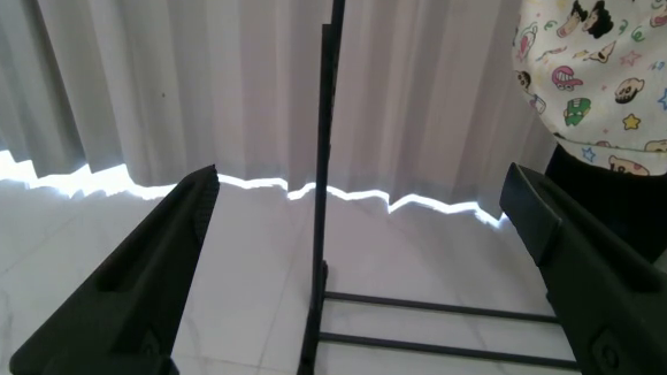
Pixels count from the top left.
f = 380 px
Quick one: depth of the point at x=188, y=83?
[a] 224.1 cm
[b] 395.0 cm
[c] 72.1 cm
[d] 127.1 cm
[d]
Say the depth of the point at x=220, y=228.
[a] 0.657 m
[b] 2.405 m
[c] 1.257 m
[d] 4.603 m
[c]
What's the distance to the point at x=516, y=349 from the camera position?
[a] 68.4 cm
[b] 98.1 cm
[b]
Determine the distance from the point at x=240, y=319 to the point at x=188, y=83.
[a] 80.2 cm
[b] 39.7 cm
[a]
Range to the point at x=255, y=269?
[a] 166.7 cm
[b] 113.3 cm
[b]
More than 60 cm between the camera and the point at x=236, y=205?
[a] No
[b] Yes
[b]
